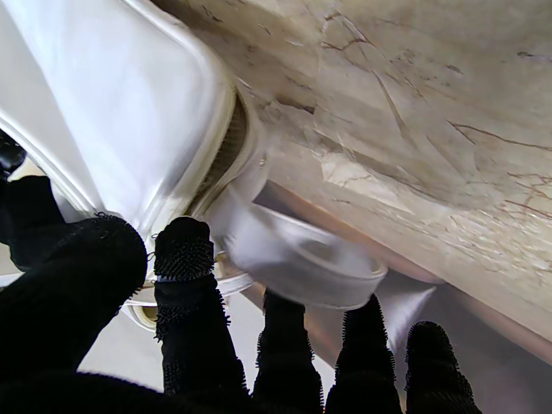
Q1. In terms of depth, which comes first from the camera: the spot at (467, 54) or the spot at (455, 158)?
A1. spot at (467, 54)

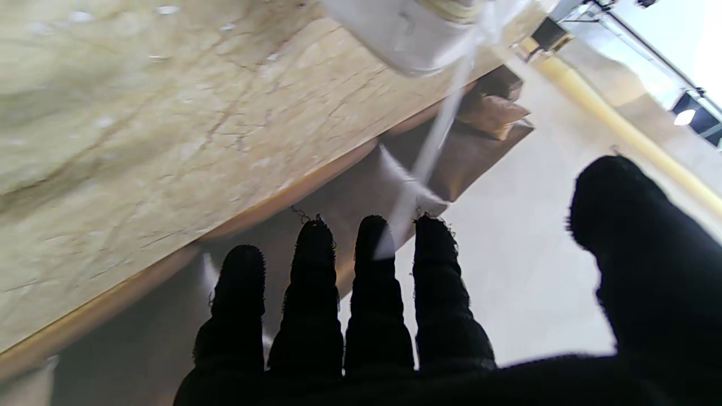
Q2. In terms of depth, which comes first from the camera: the spot at (518, 257) or the spot at (280, 25)?
A2. spot at (280, 25)

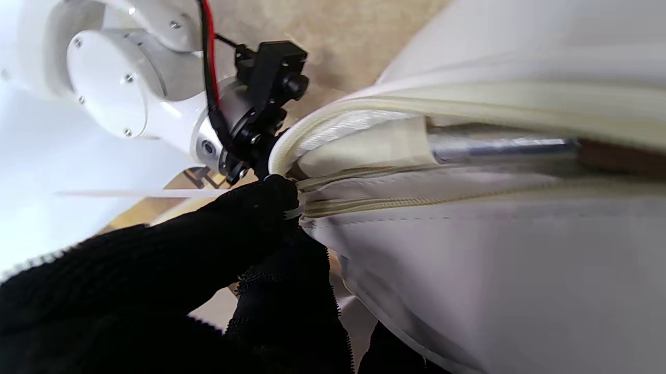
Q3. In terms of depth, which comes first from the camera: the spot at (405, 28) or the spot at (352, 52)?
A3. spot at (405, 28)

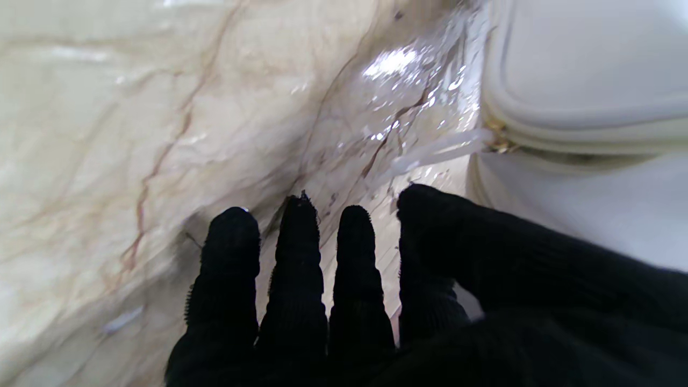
Q4. In terms of depth, which comes first from the camera: the spot at (265, 210) or the spot at (437, 26)?
A4. spot at (265, 210)

